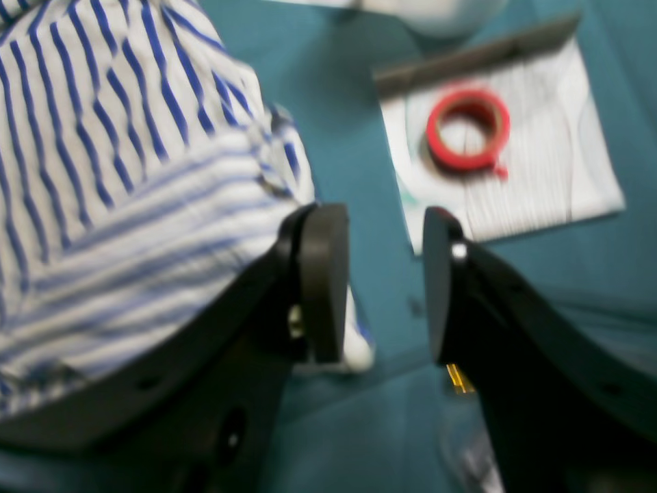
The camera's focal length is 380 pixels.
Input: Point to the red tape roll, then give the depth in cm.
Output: <467, 130>, 22.2cm
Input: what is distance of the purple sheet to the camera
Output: purple sheet not visible
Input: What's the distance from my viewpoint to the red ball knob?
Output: not visible
